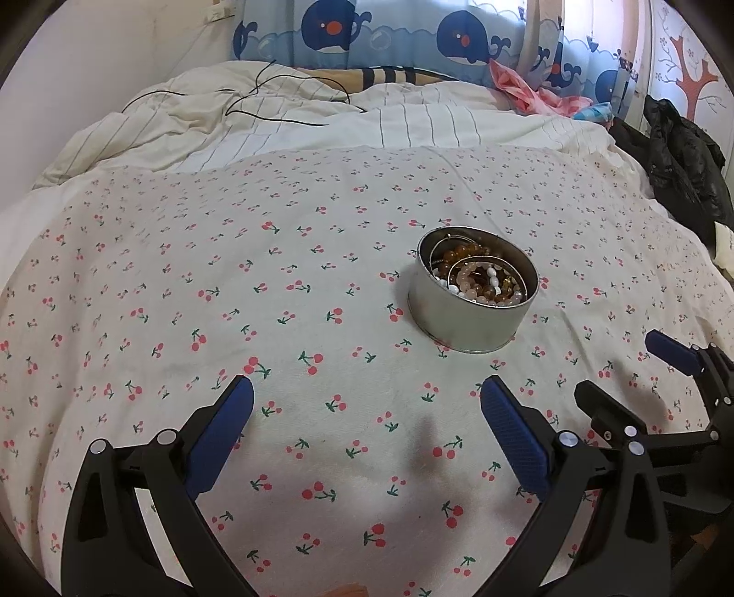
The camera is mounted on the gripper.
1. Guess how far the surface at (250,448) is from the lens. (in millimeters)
143 mm
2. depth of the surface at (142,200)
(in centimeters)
33.5 cm
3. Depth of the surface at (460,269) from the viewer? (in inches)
8.6 in
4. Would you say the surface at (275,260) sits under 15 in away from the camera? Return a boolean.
True
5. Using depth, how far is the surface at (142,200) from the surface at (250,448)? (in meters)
0.430 m
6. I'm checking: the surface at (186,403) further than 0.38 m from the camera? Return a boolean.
False
